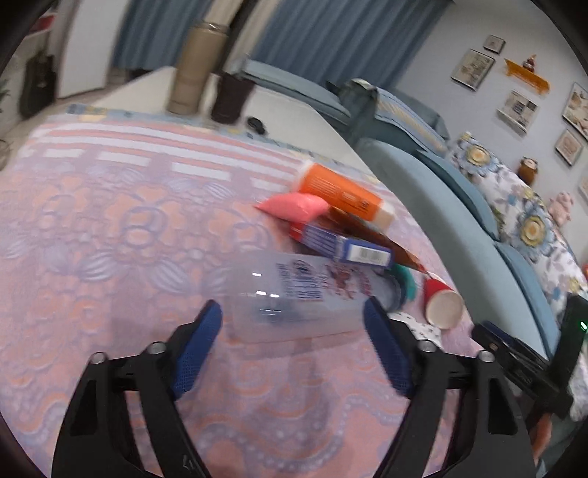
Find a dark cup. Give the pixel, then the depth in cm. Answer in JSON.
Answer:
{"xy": [233, 97], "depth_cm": 34.1}

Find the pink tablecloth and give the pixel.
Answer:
(91, 227)

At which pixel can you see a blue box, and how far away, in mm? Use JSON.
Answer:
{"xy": [341, 244], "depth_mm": 156}

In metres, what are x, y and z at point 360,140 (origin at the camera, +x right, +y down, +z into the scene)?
(0.349, -0.538, 1.064)

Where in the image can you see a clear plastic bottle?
[301,297]

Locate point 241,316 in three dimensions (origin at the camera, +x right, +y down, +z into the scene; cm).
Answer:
(-3.7, 5.2, 15.2)

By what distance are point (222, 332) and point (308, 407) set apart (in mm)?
79

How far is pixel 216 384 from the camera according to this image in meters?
0.11

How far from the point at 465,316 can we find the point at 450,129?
182.2 cm

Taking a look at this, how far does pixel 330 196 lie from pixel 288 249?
0.240 feet

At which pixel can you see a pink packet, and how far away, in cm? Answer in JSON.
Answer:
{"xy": [294, 206], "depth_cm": 21.3}

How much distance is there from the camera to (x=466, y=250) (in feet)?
1.87

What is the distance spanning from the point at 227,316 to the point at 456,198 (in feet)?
3.62

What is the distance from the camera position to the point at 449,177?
94.3 cm

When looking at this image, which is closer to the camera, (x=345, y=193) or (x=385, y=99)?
(x=345, y=193)

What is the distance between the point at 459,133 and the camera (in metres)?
1.30

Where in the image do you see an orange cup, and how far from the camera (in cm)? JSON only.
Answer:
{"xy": [341, 192], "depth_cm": 23.4}

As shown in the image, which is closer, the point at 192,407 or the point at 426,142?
the point at 192,407

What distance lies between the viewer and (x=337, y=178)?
0.802 feet

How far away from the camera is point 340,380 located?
148 millimetres

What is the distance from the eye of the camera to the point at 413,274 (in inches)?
11.44

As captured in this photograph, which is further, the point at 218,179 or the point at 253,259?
the point at 218,179

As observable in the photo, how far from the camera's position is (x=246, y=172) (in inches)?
10.91
